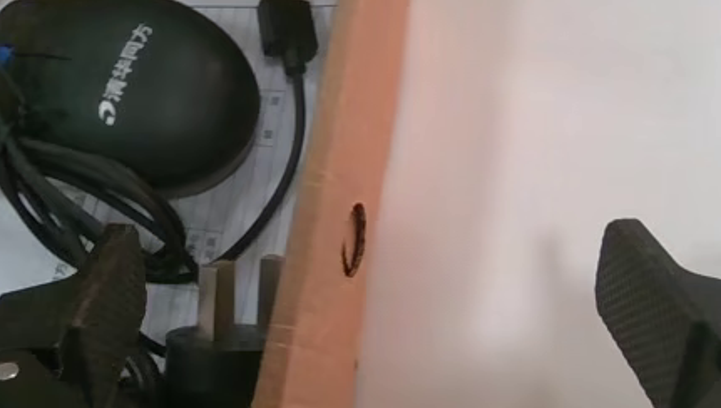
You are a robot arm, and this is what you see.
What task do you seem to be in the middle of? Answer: I seem to be reaching over the edge of a box or tray that holds cables and electronics, perhaps to pick something up, though the exact task isn't clear.
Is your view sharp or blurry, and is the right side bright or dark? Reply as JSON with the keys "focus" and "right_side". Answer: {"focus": "blurry", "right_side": "bright"}
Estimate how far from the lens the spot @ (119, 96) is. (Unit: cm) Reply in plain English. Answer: In this image, the depth of the spot @ (119, 96) is roughly 19.3 centimeters.
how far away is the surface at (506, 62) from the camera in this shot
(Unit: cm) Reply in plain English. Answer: The distance between the camera and the surface at (506, 62) comes out to 20.8 centimeters.
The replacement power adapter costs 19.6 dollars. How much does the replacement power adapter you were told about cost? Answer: The replacement power adapter costs 19.6 dollars.
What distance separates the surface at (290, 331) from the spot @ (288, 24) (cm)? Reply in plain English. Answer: The spot @ (288, 24) lies at a distance from the surface at (290, 331) of about 10.5 centimeters.
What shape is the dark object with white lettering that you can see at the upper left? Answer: It has a smooth, rounded, roughly oval shape.
